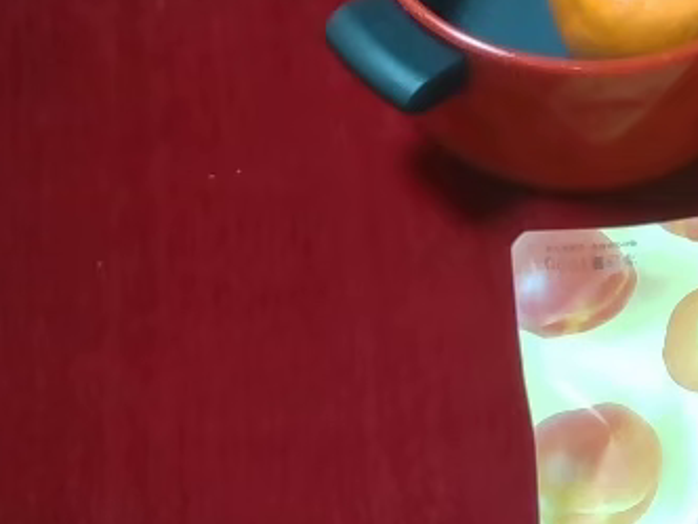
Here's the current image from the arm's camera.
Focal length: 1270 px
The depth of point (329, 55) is 48.7 centimetres.
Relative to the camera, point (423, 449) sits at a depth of 39.3 centimetres.
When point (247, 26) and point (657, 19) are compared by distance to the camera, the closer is point (657, 19).
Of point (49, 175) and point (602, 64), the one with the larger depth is point (49, 175).
